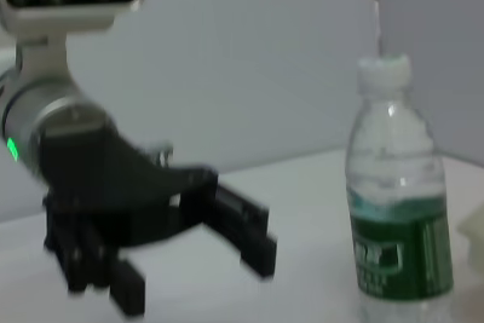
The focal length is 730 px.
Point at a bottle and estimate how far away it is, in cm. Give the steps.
Pixel: (396, 205)
Endpoints: (347, 202), (446, 194)
Size in the image = sqrt((446 - 347)**2 + (202 - 194)**2) = 99 px
Actual size ~ 5.8 cm
Distance from the camera = focal length * actual size / size in the image = 730 * 5.8 / 99 = 42.8 cm
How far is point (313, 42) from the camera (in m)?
0.93
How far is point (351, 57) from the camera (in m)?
0.94
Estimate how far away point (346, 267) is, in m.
0.58
